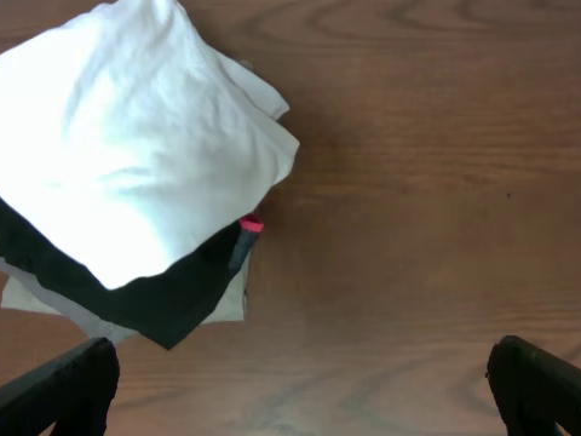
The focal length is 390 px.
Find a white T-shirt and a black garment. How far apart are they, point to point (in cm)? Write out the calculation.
White T-shirt: at (122, 144), depth ~ 28.1 cm
Black garment: at (157, 297), depth ~ 31.1 cm
Difference in the image plane ~ 11.6 cm
Depth difference = 31.1 - 28.1 = 3.0 cm
Straight-line distance = sqrt(difference in the image plane**2 + depth difference**2) = sqrt(11.6**2 + 3.0**2) = 12.0 cm
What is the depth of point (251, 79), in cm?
36.3
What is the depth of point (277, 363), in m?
0.408
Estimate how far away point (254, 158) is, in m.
0.320
